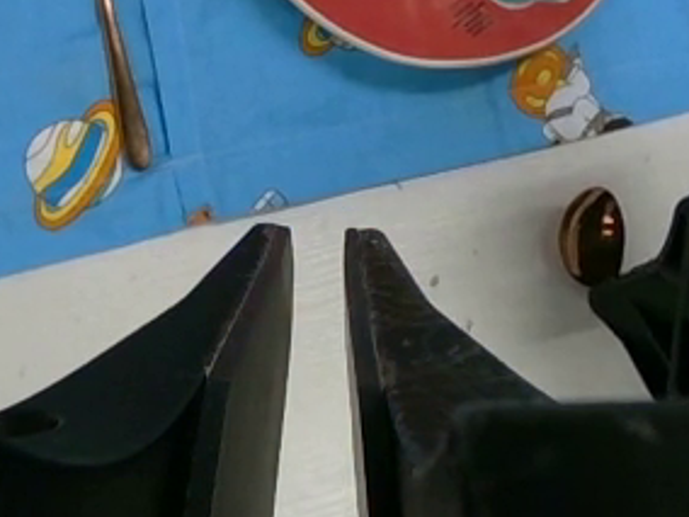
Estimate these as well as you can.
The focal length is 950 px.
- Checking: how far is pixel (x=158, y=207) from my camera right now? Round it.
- That's 40 cm.
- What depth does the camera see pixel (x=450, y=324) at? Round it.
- Close to 10 cm.
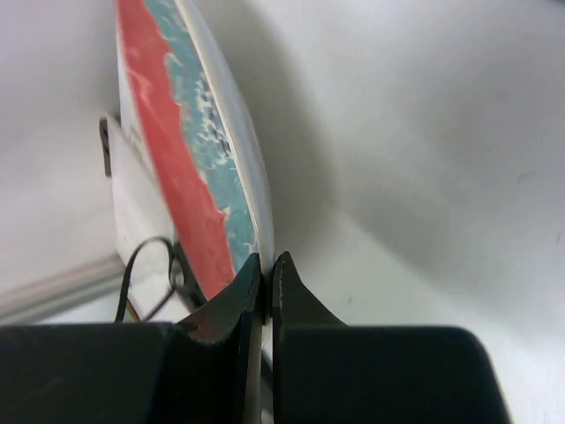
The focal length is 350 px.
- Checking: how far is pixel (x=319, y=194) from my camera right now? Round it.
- That's 18 cm.
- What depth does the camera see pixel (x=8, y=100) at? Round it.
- Close to 36 cm.
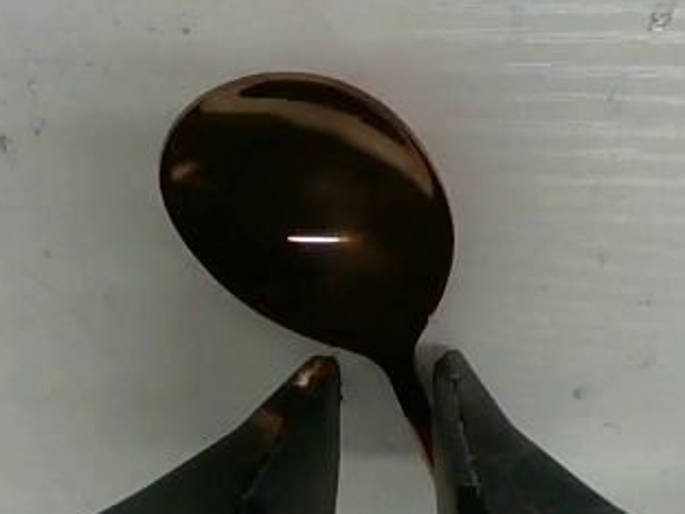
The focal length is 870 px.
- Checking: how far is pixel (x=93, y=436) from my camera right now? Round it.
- That's 16 cm.
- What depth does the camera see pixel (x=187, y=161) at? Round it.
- Close to 13 cm.
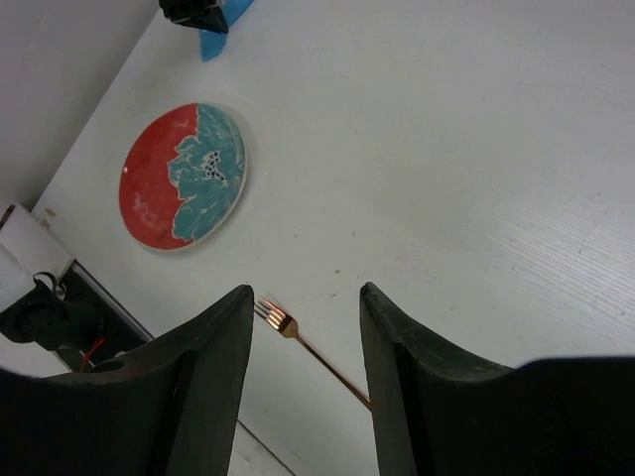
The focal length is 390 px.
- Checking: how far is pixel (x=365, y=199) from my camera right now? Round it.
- That's 45 cm.
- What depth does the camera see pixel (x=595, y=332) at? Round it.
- Close to 35 cm.
